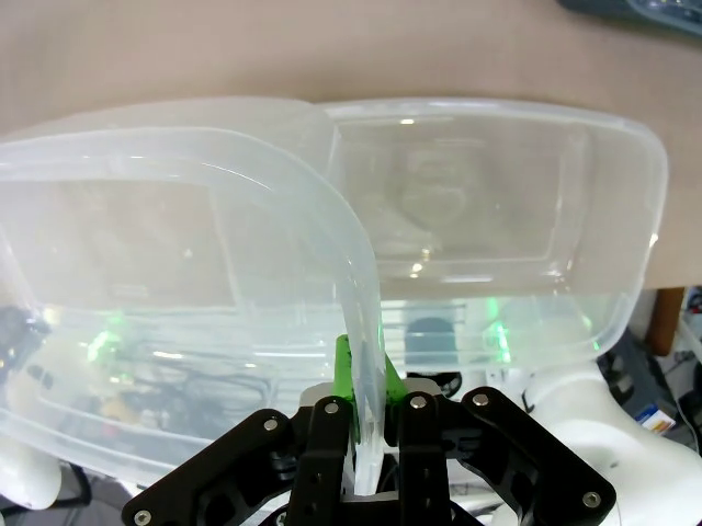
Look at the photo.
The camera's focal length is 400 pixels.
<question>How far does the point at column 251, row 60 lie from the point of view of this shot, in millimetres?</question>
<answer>295 millimetres</answer>
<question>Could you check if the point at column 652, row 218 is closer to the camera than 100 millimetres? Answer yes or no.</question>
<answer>No</answer>
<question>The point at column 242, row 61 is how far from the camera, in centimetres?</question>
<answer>29.6 centimetres</answer>
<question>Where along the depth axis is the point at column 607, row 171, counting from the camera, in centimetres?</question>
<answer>31.2 centimetres</answer>
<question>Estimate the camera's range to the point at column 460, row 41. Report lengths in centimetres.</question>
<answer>27.4 centimetres</answer>
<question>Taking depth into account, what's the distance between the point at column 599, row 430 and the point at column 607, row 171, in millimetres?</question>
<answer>265 millimetres</answer>
